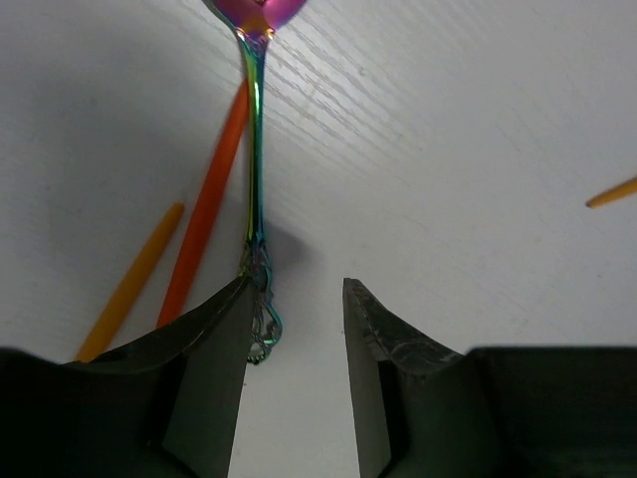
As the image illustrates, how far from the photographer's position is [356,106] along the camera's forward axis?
0.152 metres

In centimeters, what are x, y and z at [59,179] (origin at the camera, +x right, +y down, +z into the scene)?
(-8.6, -2.2, 13.3)

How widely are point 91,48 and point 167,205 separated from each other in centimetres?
5.6

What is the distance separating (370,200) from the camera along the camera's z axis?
17.2 cm

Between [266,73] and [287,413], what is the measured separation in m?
0.171

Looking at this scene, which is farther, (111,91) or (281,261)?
(281,261)

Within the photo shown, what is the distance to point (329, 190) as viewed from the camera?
164 mm

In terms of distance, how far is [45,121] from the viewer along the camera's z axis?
0.409 ft

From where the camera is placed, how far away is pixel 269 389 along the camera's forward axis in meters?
0.202

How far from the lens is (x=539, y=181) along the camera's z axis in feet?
0.639

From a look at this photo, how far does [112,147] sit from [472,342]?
0.698 feet

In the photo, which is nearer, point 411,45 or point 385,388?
point 385,388

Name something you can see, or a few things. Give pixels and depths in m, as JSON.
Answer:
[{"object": "iridescent spoon", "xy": [257, 149], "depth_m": 0.146}]

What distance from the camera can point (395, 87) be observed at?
0.503 ft

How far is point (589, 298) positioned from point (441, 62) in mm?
191

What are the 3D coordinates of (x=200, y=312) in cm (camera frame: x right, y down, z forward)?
(-3.0, 1.9, 10.5)

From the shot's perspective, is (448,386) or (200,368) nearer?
(448,386)

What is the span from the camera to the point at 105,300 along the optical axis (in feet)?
0.511
